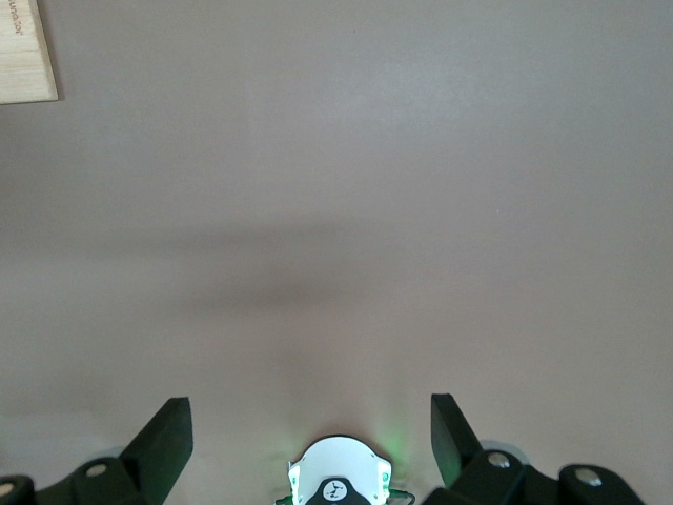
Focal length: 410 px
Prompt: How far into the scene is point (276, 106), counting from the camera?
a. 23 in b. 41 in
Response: a

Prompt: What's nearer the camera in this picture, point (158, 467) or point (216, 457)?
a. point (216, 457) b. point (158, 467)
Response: b

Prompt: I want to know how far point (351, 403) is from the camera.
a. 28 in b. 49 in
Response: a

